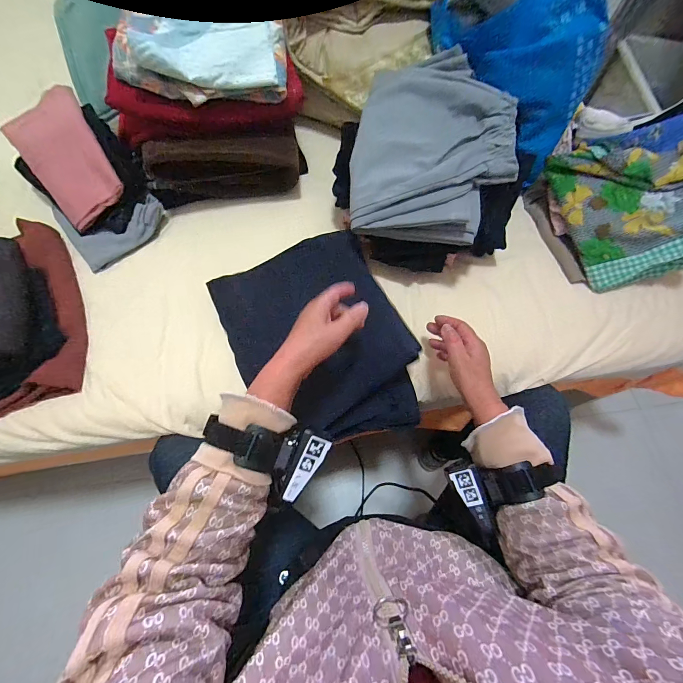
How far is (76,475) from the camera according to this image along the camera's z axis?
94.3cm

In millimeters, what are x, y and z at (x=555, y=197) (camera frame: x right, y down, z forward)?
(350, -237, 545)

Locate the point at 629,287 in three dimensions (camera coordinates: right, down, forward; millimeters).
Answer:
(461, -87, 532)

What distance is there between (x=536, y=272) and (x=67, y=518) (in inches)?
51.78

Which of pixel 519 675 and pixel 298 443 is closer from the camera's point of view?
pixel 519 675

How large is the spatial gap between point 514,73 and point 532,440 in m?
0.525

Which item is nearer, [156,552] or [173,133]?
[156,552]

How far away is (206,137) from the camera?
504 millimetres

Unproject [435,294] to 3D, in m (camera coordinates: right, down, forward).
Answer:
(0.152, -0.077, 0.540)

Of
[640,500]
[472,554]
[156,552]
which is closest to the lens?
[156,552]

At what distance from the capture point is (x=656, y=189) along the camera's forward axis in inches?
19.83

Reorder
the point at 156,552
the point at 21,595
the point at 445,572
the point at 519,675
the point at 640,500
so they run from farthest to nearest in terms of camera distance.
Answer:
the point at 640,500
the point at 21,595
the point at 445,572
the point at 156,552
the point at 519,675

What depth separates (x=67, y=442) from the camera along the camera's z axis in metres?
0.464

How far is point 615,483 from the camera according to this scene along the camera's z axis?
102.5 centimetres

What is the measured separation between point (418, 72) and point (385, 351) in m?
0.431

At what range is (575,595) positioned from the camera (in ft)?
0.905

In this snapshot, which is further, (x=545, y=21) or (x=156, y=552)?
(x=545, y=21)

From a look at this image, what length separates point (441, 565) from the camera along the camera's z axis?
0.297m

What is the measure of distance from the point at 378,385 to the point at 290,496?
222 millimetres

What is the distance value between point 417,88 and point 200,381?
539 millimetres

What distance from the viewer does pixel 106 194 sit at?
51.6 cm

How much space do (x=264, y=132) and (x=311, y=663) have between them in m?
0.617

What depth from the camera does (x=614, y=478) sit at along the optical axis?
101.9cm
